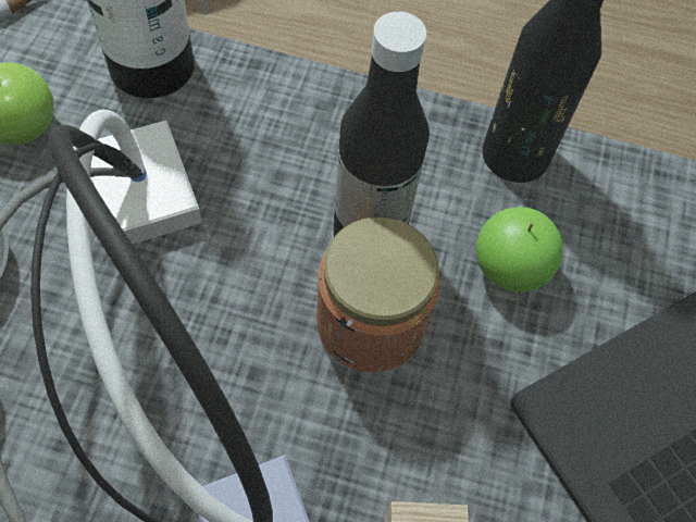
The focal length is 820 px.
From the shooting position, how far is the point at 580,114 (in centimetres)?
172.2

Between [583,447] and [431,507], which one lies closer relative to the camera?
[431,507]

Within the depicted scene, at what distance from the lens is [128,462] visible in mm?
575

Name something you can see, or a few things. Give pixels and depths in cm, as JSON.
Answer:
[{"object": "bottle", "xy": [384, 129], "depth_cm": 51.5}, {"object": "jar", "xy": [376, 294], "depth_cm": 53.5}]

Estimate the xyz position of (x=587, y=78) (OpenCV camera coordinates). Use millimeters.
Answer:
(173, -132, 592)

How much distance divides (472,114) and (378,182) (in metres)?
0.216

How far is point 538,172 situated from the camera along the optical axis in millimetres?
692

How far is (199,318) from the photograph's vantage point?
62.8cm

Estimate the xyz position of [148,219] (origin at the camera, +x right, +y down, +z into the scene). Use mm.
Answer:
(-155, -32, 635)

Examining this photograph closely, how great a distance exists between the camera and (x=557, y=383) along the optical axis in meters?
0.606

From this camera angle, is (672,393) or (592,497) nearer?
(592,497)

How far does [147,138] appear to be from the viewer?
67.0 centimetres

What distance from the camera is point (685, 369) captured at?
616 mm

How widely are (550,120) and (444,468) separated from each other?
272mm

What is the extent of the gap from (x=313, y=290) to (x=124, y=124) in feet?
0.626

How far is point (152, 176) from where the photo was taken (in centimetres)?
65.3

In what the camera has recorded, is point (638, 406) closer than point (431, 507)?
No

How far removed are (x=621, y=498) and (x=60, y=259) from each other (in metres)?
0.455
